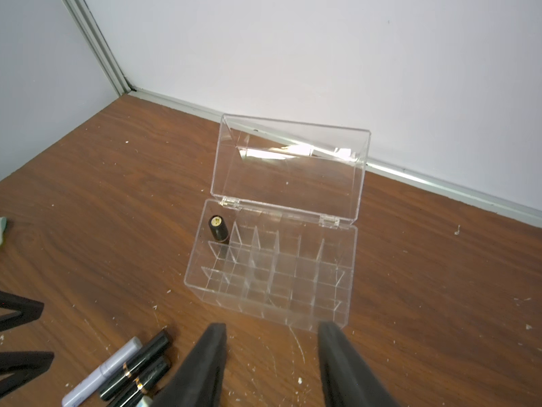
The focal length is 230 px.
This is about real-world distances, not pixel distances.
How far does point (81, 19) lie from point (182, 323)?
65.5cm

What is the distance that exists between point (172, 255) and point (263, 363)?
0.199 m

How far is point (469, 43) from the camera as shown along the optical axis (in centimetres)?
27.9

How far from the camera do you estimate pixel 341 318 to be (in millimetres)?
296

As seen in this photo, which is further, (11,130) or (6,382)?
(11,130)

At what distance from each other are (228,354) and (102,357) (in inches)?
6.31

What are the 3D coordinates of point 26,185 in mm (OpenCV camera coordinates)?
(-514, -35, 451)

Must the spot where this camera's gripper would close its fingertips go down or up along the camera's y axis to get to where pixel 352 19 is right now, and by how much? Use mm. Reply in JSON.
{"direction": "up", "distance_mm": 283}

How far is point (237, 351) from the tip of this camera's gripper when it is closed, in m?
0.223

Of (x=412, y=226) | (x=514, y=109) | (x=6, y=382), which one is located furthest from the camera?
(x=412, y=226)

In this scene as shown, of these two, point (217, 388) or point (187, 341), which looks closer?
point (217, 388)

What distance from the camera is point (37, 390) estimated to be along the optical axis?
25.7 cm

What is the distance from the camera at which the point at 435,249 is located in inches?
14.09

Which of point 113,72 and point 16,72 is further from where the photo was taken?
point 113,72

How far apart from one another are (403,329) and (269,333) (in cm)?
16.9

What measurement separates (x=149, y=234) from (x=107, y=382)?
194mm

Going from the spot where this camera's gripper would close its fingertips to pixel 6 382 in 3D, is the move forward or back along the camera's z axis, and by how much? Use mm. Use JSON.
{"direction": "forward", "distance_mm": 71}

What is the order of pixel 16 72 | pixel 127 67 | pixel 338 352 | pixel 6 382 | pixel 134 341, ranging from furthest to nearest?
pixel 127 67
pixel 16 72
pixel 134 341
pixel 6 382
pixel 338 352

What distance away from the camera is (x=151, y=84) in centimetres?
59.3

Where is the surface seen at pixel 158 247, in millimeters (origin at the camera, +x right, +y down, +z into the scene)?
(-187, 68, 365)

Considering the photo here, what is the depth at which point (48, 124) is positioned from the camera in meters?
0.516

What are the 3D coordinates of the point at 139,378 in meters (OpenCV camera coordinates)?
(-0.150, 0.185, 0.251)

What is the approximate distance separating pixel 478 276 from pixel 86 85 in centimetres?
88.1

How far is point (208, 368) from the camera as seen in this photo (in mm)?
70

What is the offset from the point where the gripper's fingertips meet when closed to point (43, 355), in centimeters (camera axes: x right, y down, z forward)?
(-19.0, 6.9, 8.8)

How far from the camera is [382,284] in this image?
327 mm

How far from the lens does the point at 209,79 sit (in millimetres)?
494
